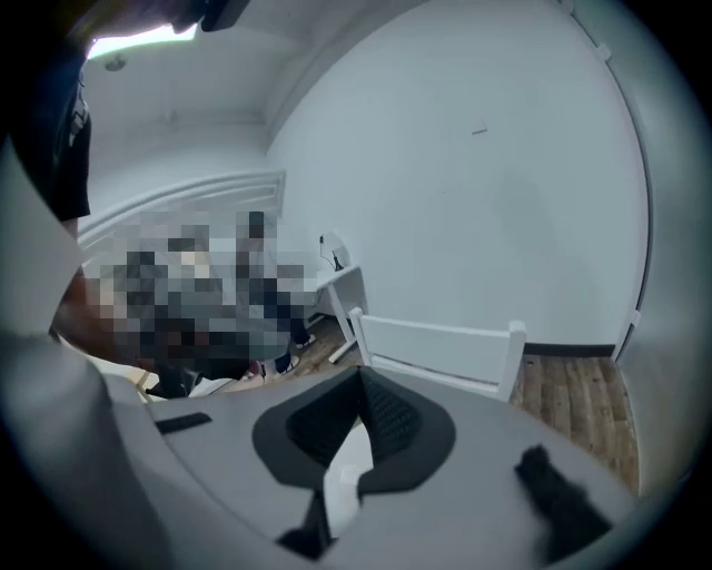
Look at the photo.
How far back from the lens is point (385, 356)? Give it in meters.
0.42 meters.
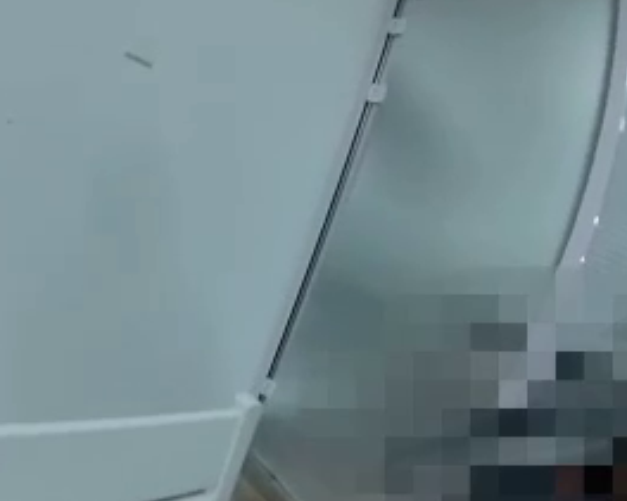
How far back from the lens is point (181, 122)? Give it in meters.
1.16 meters.
